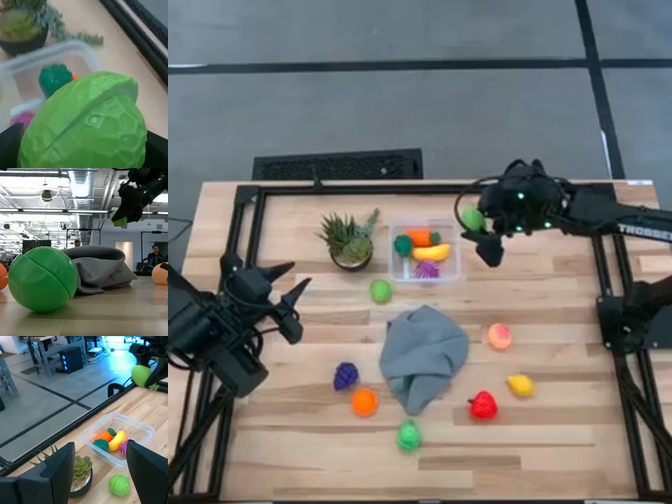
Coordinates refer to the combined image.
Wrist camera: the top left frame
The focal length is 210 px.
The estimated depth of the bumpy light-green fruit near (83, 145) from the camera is 64 millimetres.
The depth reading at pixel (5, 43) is 327 millimetres.
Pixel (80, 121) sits 67 millimetres from the camera.
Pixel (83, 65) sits 379 millimetres from the camera.
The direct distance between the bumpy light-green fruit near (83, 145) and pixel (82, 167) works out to 6 millimetres.
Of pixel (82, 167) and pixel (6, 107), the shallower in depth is pixel (82, 167).
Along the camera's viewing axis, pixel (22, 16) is 326 millimetres out.
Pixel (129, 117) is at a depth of 71 millimetres.
